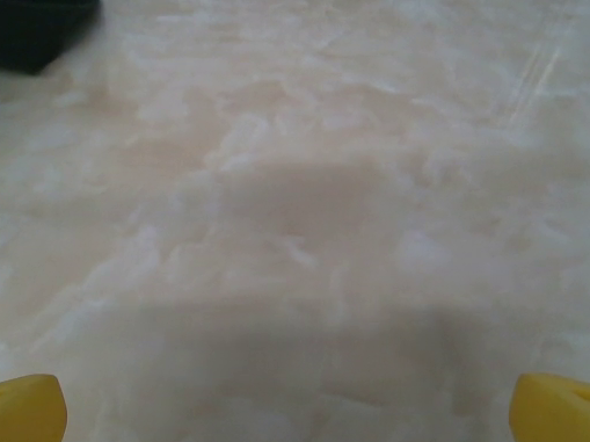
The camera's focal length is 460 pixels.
From the look of it, the spot at (36, 95) is 24.9 centimetres from the camera.
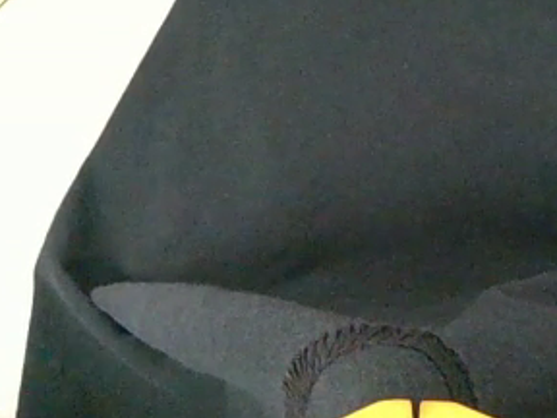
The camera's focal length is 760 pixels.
From the look of it, the spot at (534, 254) is 34.3 centimetres from the camera.
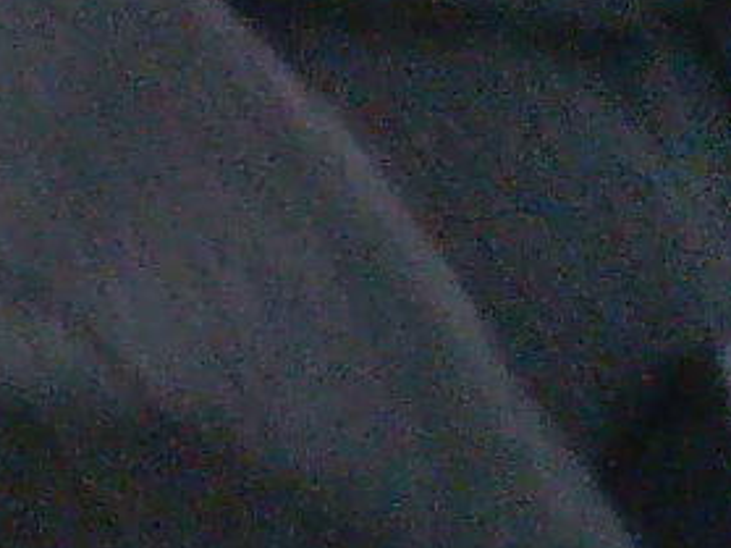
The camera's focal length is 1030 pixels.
From the look of it, the spot at (268, 502) is 6.2 centimetres from the camera.
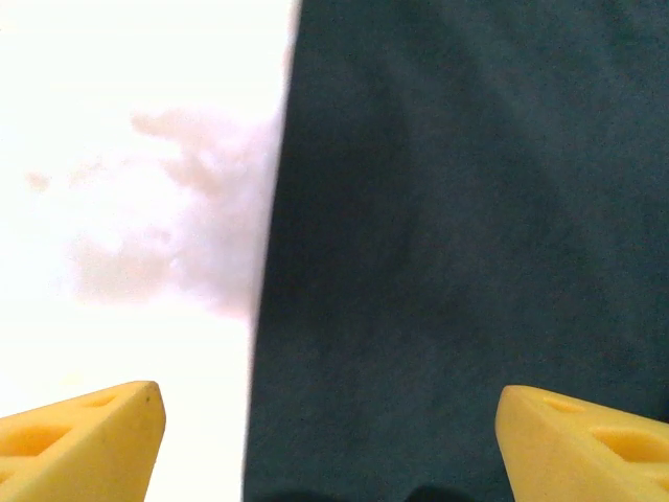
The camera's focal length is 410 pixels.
From the look of it, the spot at (581, 382) is 19.9 centimetres from the camera.
